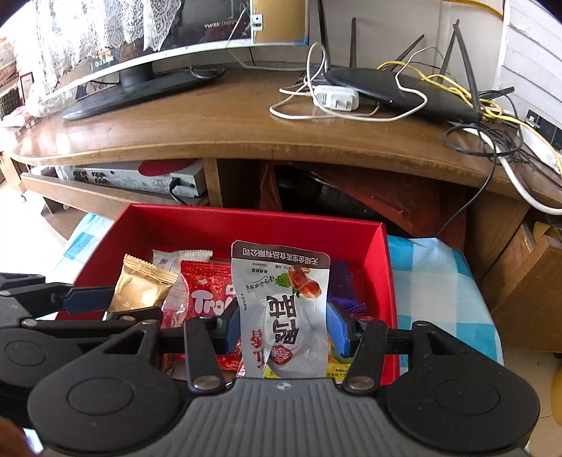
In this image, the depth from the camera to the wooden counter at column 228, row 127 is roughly 10.0 inches.
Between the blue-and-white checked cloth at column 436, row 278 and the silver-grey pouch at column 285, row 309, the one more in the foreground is the silver-grey pouch.
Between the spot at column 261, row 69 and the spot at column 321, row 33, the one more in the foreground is the spot at column 321, row 33.
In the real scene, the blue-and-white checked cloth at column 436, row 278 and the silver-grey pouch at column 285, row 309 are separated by 8.0 inches, point to point.
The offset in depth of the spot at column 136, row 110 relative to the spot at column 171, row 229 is 2.8 inches.
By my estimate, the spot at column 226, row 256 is 11.5 inches from the camera.
